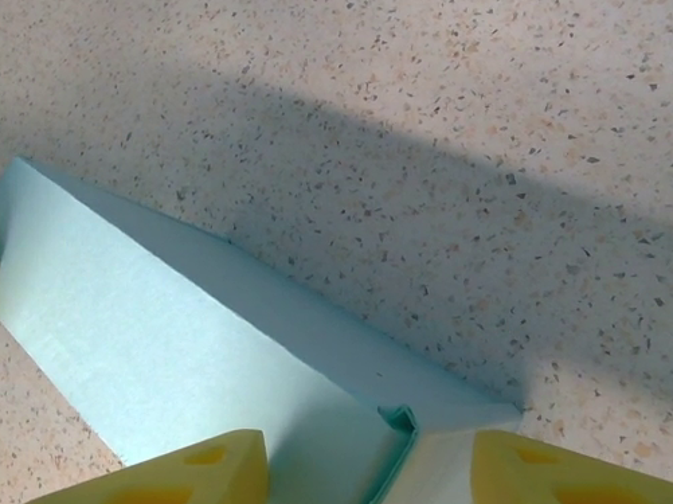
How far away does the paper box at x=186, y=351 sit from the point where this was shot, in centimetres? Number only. 11.1
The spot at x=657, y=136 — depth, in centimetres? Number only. 17.0
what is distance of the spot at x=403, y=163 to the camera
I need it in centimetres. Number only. 21.6
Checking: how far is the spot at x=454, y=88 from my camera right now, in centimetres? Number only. 21.2
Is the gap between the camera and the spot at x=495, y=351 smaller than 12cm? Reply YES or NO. NO.
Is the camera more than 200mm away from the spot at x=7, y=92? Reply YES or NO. YES.
